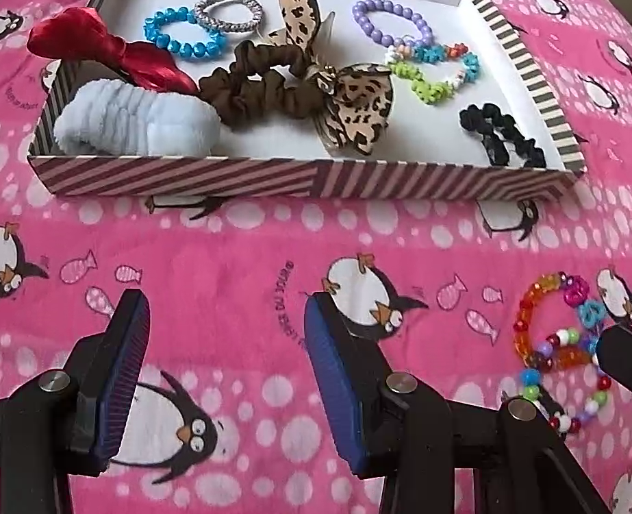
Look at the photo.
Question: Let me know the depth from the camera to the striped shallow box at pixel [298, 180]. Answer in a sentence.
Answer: That's 0.208 m.

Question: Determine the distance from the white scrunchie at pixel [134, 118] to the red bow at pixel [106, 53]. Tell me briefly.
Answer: Roughly 0.061 m.

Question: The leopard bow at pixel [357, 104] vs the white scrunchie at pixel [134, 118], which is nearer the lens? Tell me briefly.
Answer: Closer: the white scrunchie

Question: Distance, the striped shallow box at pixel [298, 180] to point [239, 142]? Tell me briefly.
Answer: Best guess: 0.052 m.

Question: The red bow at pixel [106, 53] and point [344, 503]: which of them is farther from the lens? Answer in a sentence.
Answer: That's the red bow at pixel [106, 53].

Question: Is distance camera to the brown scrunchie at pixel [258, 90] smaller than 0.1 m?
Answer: No.

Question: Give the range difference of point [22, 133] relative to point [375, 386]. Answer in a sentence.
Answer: It's 0.123 m deeper.

